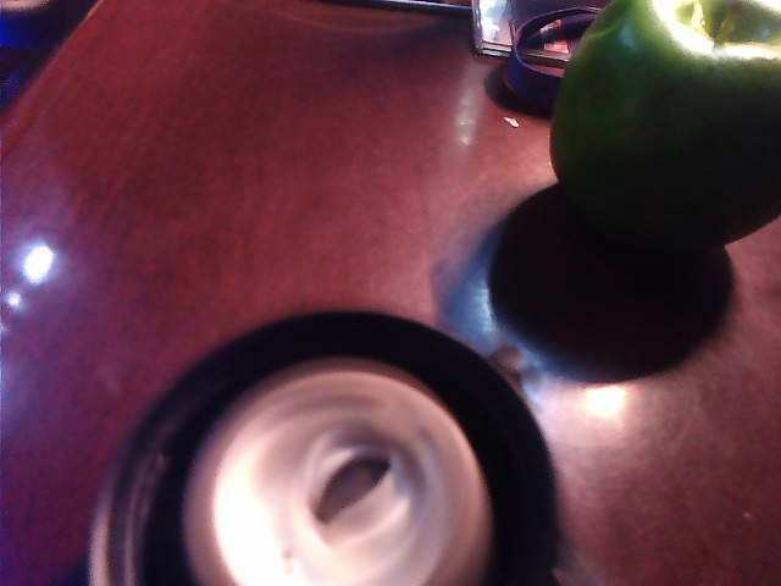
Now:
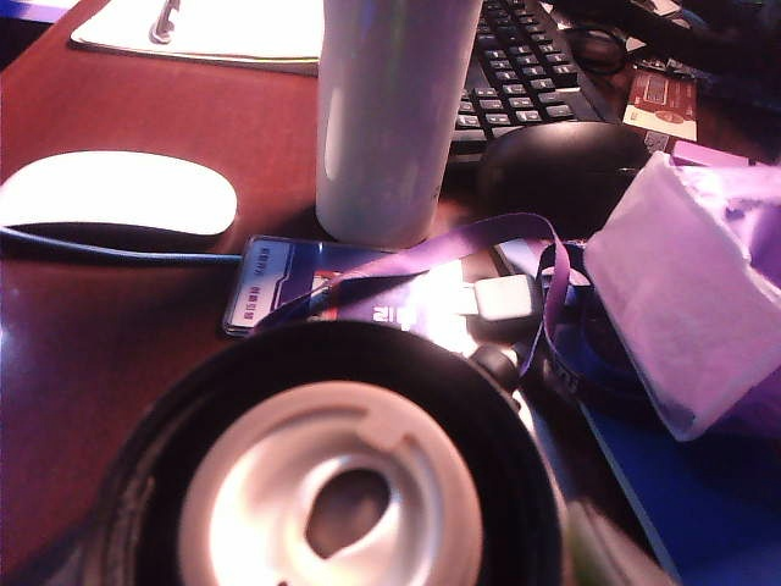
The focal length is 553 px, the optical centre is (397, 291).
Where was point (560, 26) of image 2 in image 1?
out of view
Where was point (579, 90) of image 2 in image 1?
out of view
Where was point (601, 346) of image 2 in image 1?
out of view
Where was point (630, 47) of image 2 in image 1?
out of view
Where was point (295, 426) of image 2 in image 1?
moved
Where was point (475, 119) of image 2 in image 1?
out of view
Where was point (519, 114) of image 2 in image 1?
out of view
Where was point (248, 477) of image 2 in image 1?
moved
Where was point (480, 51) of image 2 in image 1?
out of view
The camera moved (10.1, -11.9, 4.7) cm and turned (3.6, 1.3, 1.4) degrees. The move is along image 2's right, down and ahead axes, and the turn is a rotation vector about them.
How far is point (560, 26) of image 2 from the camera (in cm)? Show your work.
In image 1: out of view, so can't triangulate
Depth: about 48.3 cm
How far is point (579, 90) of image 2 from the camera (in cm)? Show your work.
In image 1: out of view, so can't triangulate
Depth: about 37.5 cm
